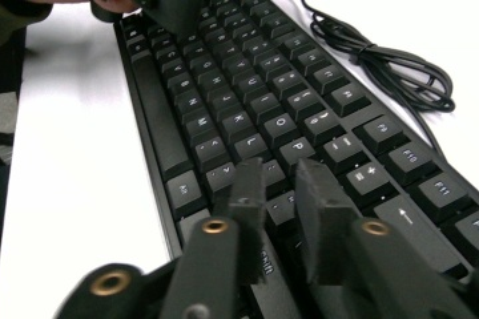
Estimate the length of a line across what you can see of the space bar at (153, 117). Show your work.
Actual size ≈ 1.7 cm
Opposite edges: (145, 120), (170, 112)
Apparent size = √((170 − 145)² + (120 − 112)²) = 26 px
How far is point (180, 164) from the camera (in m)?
0.152
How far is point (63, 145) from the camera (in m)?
0.197
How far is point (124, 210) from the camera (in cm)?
15.8
